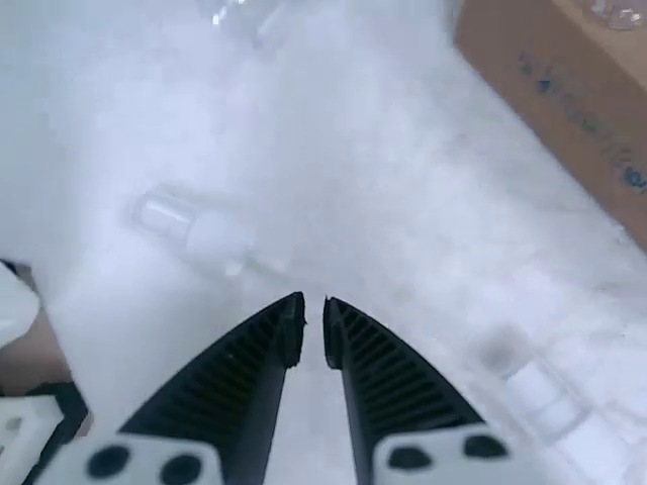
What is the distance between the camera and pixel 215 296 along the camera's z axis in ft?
0.568

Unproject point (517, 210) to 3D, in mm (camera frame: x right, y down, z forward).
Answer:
(70, -12, 174)

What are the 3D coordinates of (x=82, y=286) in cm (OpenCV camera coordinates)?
(-9.6, 1.7, 17.5)

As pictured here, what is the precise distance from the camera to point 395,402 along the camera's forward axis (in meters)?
0.092

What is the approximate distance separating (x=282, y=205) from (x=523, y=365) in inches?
4.19

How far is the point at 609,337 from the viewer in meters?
0.162

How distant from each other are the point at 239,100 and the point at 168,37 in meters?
0.044

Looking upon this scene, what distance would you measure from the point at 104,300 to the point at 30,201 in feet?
0.174

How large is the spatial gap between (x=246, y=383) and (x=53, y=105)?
0.532ft

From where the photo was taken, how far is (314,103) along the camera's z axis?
19.1 centimetres

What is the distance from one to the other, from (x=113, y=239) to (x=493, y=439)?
0.155 m

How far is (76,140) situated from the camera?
18.9 centimetres

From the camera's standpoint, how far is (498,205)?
175 mm

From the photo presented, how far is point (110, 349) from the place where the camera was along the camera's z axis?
0.169 m

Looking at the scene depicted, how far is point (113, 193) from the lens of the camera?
0.184m

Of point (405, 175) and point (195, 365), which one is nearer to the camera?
point (195, 365)

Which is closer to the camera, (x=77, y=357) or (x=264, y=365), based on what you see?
(x=264, y=365)

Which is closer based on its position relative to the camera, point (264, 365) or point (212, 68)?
point (264, 365)

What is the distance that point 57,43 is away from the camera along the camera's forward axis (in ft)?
0.649

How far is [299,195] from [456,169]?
6.3 centimetres

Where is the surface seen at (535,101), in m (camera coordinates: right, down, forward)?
(0.072, -0.050, 0.163)
